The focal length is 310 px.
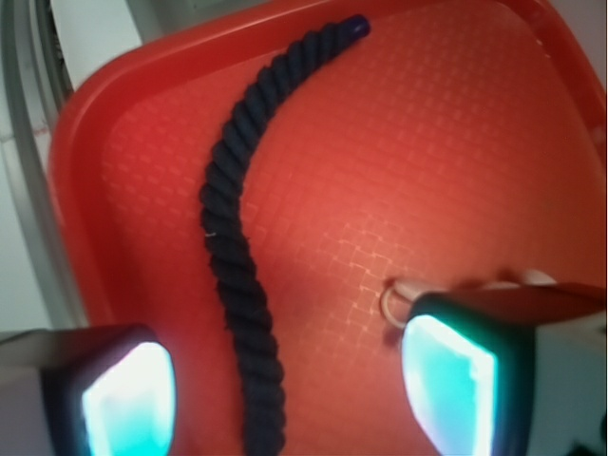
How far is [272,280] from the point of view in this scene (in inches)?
5.56

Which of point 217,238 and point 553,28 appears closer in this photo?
point 217,238

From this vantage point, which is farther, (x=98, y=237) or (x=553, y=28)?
(x=553, y=28)

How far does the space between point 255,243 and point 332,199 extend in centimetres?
4.2

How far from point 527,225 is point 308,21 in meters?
0.15

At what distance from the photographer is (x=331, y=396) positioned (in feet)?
0.45

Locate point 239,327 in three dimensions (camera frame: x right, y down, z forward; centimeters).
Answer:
(-1.8, 3.4, 11.4)

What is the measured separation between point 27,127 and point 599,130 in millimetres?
310

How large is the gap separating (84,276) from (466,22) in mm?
235

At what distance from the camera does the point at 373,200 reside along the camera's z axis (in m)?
0.15

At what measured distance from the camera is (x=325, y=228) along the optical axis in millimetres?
146

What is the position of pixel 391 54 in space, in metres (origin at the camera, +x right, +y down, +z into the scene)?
(0.054, -0.093, 0.159)

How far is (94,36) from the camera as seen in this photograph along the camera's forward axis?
15.7 centimetres

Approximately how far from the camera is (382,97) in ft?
0.51

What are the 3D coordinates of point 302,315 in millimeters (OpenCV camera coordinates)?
(6, 37, 140)

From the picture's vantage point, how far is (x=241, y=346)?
0.369 ft

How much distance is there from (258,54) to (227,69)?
0.02 m

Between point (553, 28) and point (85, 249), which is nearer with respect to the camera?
point (85, 249)

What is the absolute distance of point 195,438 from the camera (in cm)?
13.0

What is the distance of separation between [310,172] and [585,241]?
5.99 inches

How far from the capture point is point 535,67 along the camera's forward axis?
16.5cm
